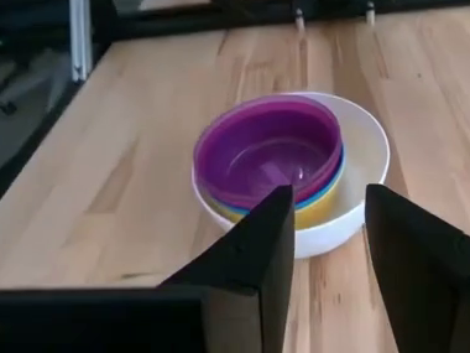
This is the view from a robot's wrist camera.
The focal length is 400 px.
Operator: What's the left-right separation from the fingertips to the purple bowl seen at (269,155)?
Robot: Left: 3 cm.
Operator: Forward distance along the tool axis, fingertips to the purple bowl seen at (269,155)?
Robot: Roughly 24 cm.
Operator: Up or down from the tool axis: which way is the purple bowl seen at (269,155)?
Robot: Down.
